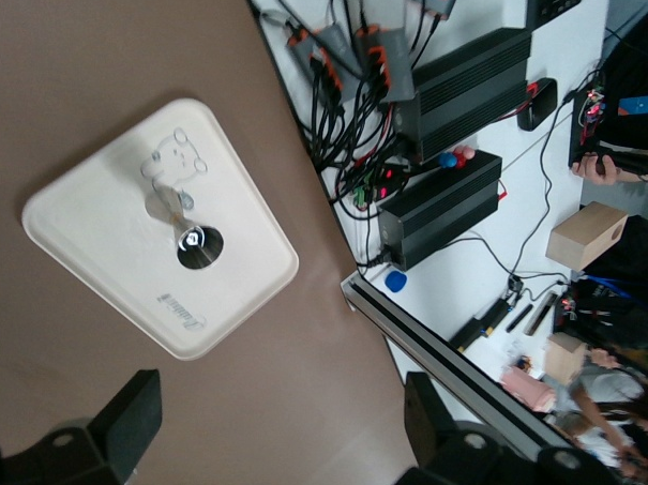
<question>In the wrist camera's image, what's the vertical gap between the cream tray at 91,218 and the gripper's pointing direction? Use centimetres. Positive means down.</question>
<answer>-6.0</answer>
<question>how should the end effector move to reach the small silver jigger at 196,246, relative to itself
Use centimetres. Count left and down and forward as positive.</question>
<answer>[+9.3, -3.6, +22.0]</answer>
<question>What's the remaining forward stroke to the cream tray at 91,218? Use centimetres.</question>
<answer>27.4</answer>
